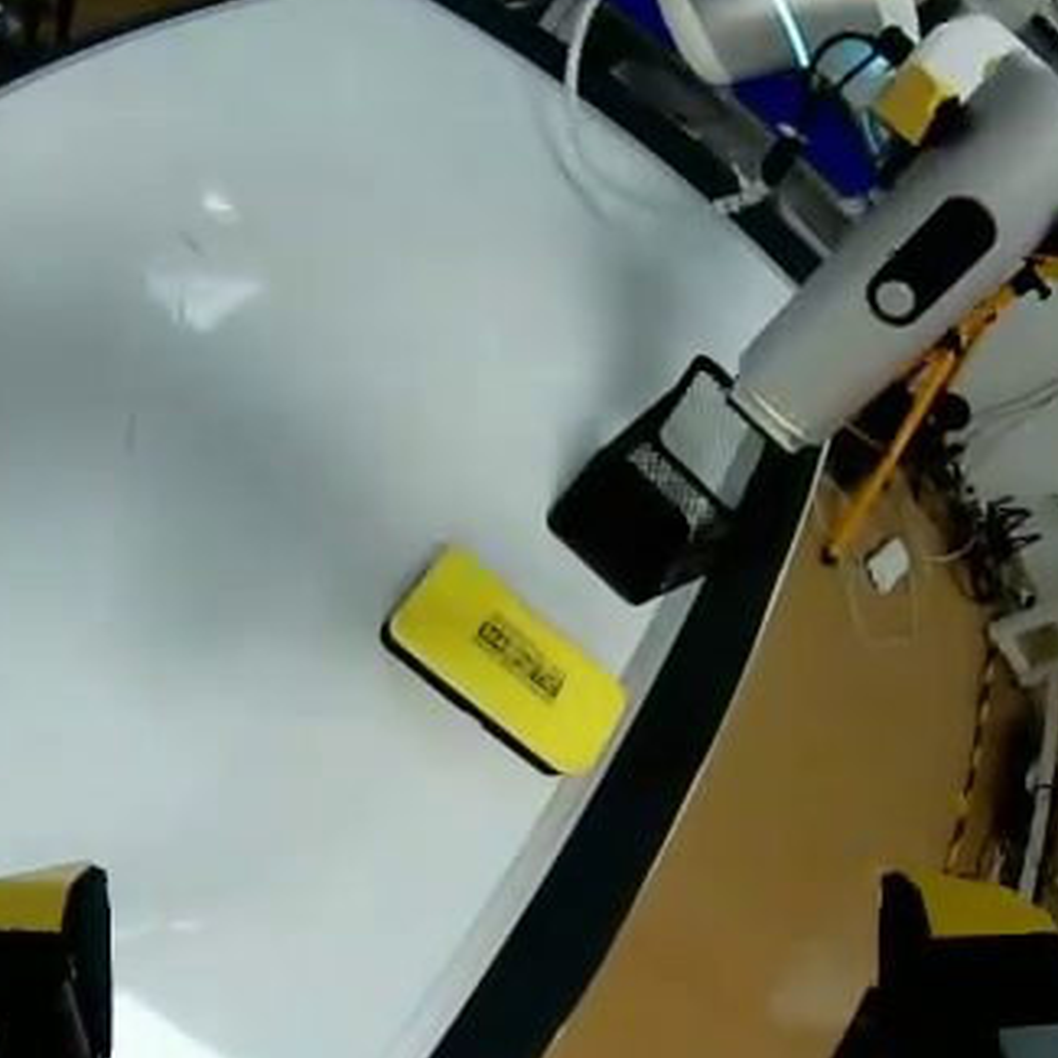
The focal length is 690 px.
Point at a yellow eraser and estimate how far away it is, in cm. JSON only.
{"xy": [460, 626], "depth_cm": 29.1}
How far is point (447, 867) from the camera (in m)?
0.280
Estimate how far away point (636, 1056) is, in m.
1.061
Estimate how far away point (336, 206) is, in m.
0.371
